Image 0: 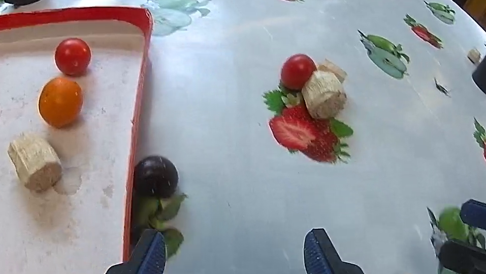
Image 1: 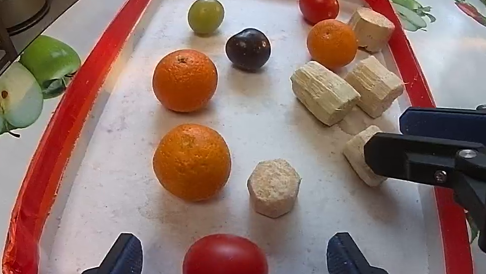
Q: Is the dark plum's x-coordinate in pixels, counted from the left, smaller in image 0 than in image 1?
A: yes
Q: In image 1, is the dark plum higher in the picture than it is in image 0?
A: yes
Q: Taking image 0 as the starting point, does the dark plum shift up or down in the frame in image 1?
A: up
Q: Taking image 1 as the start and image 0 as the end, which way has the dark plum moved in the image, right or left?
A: left
